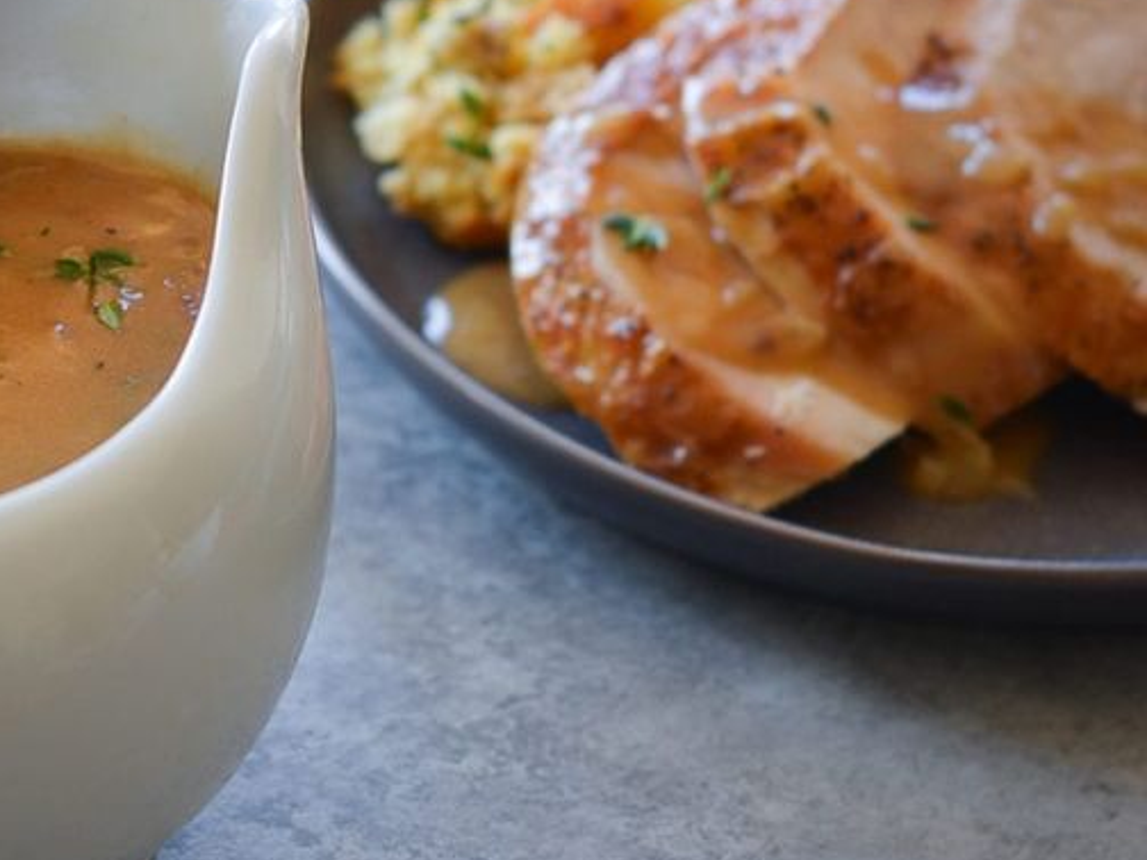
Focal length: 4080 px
The sliced turkey breast at <677, 296> sits 0.682 m from the camera.
